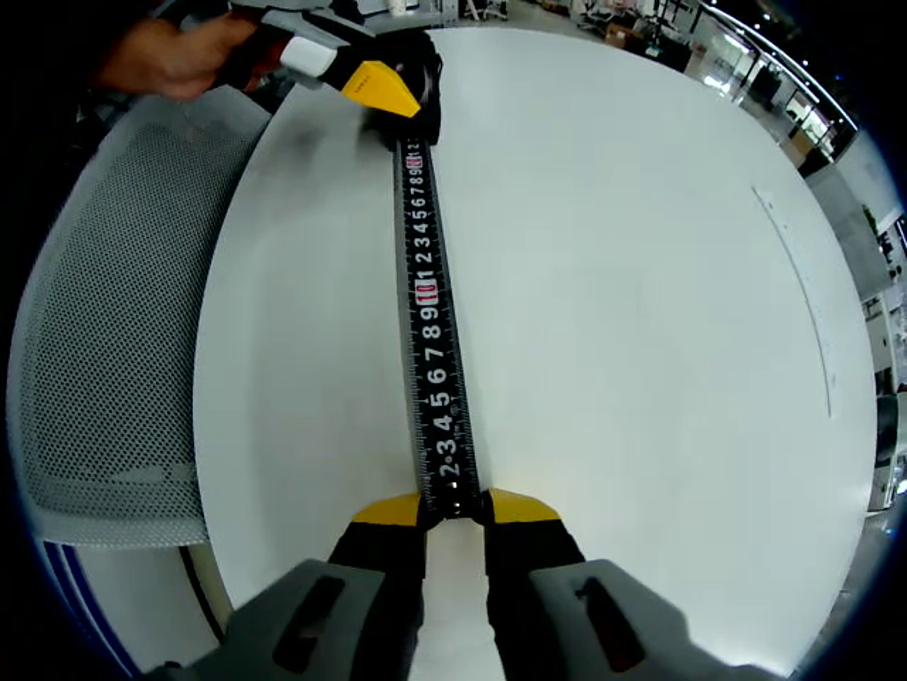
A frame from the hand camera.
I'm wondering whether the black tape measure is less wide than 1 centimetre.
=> No.
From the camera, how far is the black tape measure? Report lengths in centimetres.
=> It's roughly 10.5 centimetres from the lens.
